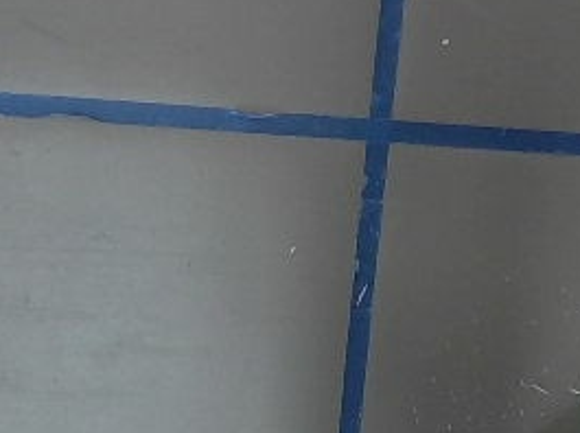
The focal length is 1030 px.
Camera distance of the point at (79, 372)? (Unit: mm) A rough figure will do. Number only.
459
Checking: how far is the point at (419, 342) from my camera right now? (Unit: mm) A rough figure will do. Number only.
459
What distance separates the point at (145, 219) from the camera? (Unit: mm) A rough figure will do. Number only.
449
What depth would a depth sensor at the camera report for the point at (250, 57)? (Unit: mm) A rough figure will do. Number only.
441
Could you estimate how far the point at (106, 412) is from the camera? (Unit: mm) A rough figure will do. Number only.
461
